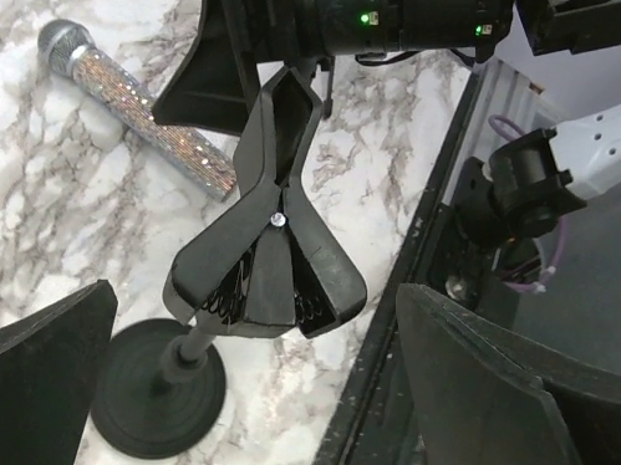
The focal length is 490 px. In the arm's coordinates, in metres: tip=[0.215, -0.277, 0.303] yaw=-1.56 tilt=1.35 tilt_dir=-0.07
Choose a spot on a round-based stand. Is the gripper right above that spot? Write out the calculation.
Round-based stand: at (149, 417)
Going straight down, the gripper lands at: (258, 297)
Offset right in the picture ~ -0.006 m
Offset up in the picture ~ -0.006 m
Picture right, in the arm's axes = (cos(yaw), sin(yaw)) = (cos(-1.56), sin(-1.56)) = (0.011, -1.000)
Picture up, in the arm's axes = (-sin(yaw), cos(yaw)) = (1.000, 0.011)
Move = offset right * picture right + offset up * picture up = -0.006 * (0.011, -1.000) + (-0.006) * (1.000, 0.011) = (-0.006, 0.006) m
Goal = tip + move = (0.215, -0.277) + (-0.006, 0.006) = (0.209, -0.271) m
Distance to move = sqrt((-0.006)**2 + 0.006**2) = 0.008 m
Lined up (within 0.02 m)? 0.008 < 0.02, so yes
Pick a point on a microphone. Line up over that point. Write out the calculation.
Microphone: at (67, 49)
Going straight down, the gripper lands at: (258, 297)
Offset right in the picture ~ -0.122 m
Offset up in the picture ~ 0.315 m
Picture right, in the arm's axes = (cos(yaw), sin(yaw)) = (cos(-1.56), sin(-1.56)) = (0.011, -1.000)
Picture up, in the arm's axes = (-sin(yaw), cos(yaw)) = (1.000, 0.011)
Move = offset right * picture right + offset up * picture up = -0.122 * (0.011, -1.000) + 0.315 * (1.000, 0.011) = (0.314, 0.125) m
Goal = tip + move = (0.215, -0.277) + (0.314, 0.125) = (0.529, -0.152) m
Distance to move = sqrt(0.314**2 + 0.125**2) = 0.338 m
Lined up before the move (within 0.02 m)? 0.338 >= 0.02, so no
